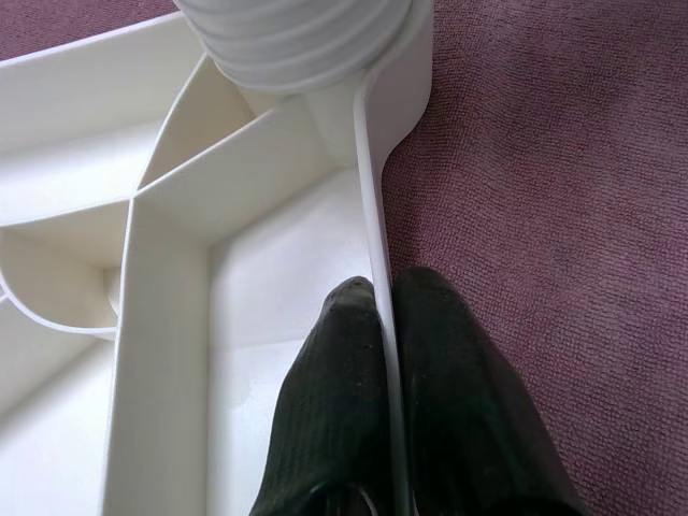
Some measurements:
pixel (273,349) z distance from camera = 126 mm
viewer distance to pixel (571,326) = 104 mm
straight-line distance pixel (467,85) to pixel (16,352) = 165 mm
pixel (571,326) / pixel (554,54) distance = 86 mm
